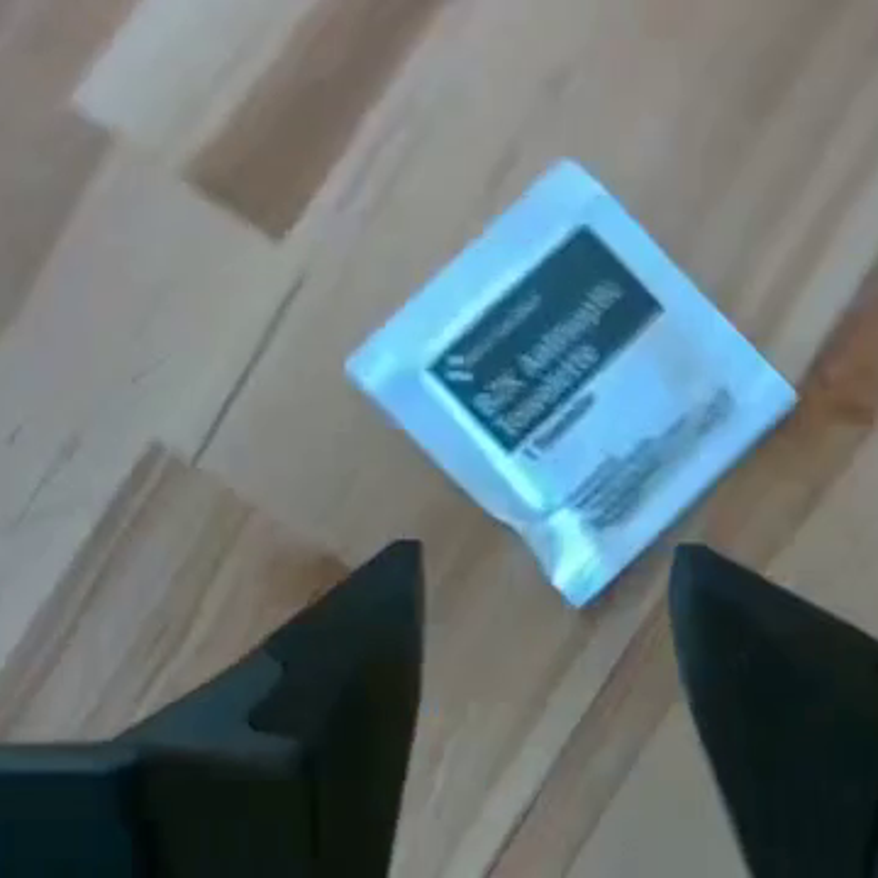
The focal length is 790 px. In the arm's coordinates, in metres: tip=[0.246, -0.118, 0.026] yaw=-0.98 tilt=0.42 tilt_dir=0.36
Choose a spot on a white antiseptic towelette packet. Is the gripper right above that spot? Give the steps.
White antiseptic towelette packet: at (562, 367)
Spot straight below the gripper: (537, 568)
Error right in the image ≈ 0.004 m
Error up in the image ≈ 0.033 m
Image right, in the arm's axes = (cos(yaw), sin(yaw)) = (cos(-0.98), sin(-0.98)) = (0.557, -0.830)
Image up, in the arm's axes = (-sin(yaw), cos(yaw)) = (0.830, 0.557)
Move = error right × image right + error up × image up = 0.004 × (0.557, -0.830) + 0.033 × (0.830, 0.557) = (0.030, 0.015) m
Goal = tip + move = (0.246, -0.118) + (0.030, 0.015) = (0.276, -0.103) m
Length of the move = √(0.030² + 0.015²) = 0.034 m
Lined up (within 0.02 m)? 0.034 ≥ 0.02, so no
